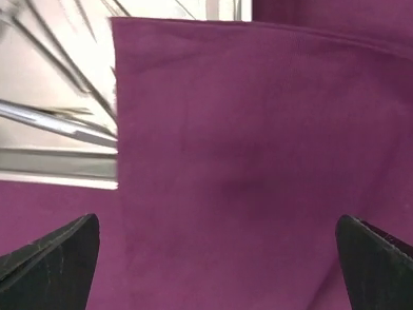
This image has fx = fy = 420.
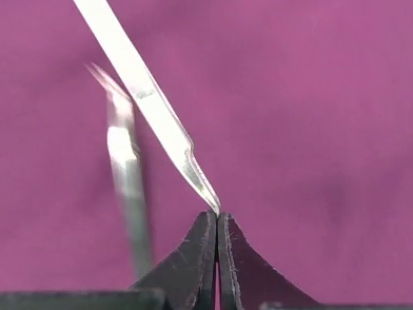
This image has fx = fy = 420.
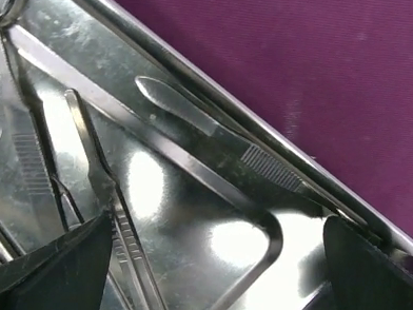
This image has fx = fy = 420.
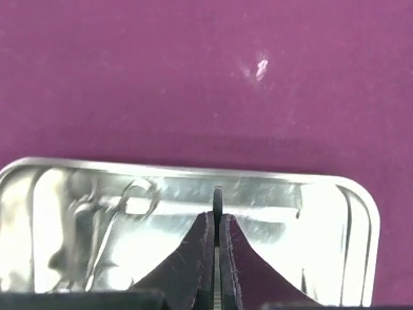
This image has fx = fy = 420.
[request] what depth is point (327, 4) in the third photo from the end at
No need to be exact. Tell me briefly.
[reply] The depth is 7 inches.
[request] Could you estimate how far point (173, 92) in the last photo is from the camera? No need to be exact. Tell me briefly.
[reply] Its depth is about 11 inches.
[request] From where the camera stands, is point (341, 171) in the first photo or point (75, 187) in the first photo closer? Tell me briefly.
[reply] Point (341, 171) in the first photo is closer to the camera.
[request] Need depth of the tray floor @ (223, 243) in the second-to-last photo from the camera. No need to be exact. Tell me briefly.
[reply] It's 6 inches away.
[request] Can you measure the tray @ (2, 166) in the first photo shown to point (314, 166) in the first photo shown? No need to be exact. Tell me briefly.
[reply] Approximately 7 inches.
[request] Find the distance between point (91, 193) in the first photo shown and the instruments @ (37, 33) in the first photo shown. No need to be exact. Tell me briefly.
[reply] approx 4 inches
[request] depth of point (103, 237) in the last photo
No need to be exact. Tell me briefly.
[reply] About 12 inches.
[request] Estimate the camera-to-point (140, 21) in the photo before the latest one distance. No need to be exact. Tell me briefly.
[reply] That's 5 inches.
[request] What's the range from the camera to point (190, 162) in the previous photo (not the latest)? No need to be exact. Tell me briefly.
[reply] Looks like 6 inches.
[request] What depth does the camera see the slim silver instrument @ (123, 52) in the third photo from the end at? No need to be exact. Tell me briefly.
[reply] About 8 inches.
